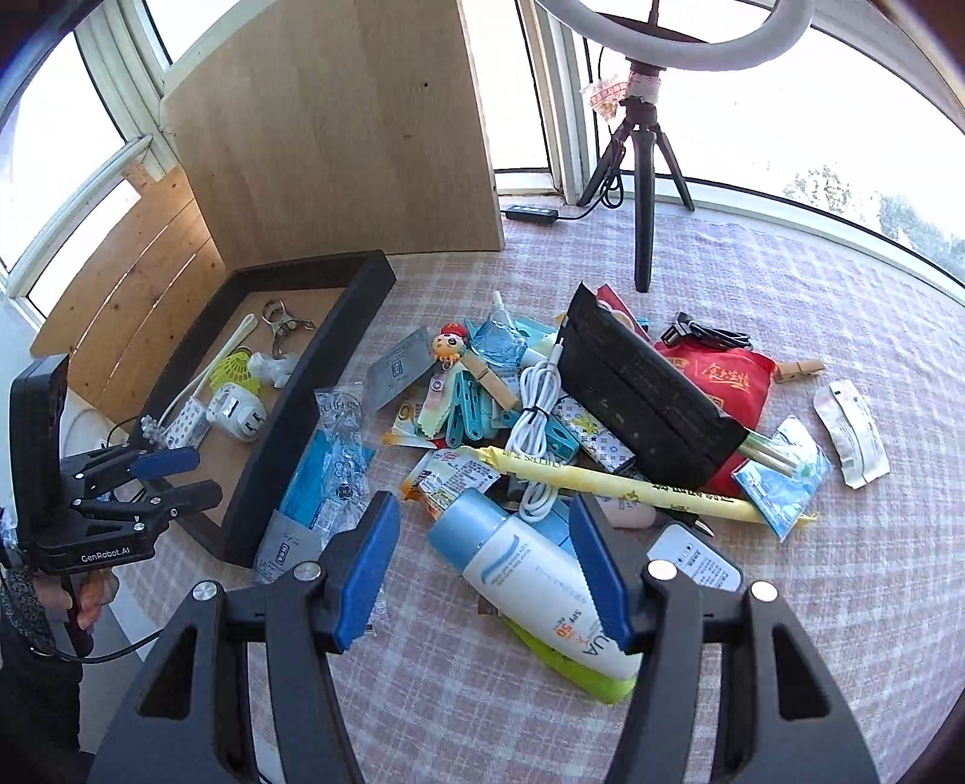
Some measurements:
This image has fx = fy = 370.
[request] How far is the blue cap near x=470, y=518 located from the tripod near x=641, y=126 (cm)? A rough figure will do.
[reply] About 36 centimeters apart.
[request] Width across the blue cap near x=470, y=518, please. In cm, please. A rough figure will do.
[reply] About 3 centimeters.
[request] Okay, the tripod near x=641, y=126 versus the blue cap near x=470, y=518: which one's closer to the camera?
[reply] the blue cap
